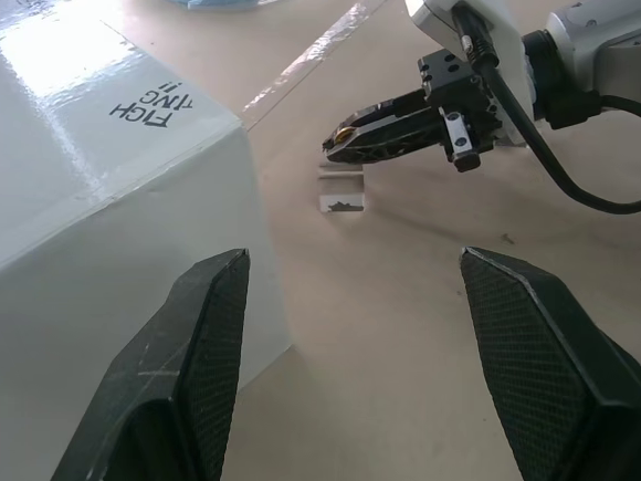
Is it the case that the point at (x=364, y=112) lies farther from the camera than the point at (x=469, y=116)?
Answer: Yep.
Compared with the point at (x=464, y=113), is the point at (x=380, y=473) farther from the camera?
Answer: Nope.
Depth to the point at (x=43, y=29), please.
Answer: Depth: 6.3 inches.
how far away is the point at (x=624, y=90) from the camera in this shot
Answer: 8.8 inches, roughly.
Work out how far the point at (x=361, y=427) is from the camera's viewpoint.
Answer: It's 7.7 inches away.
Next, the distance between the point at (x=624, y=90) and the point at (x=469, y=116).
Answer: approx 3.1 inches
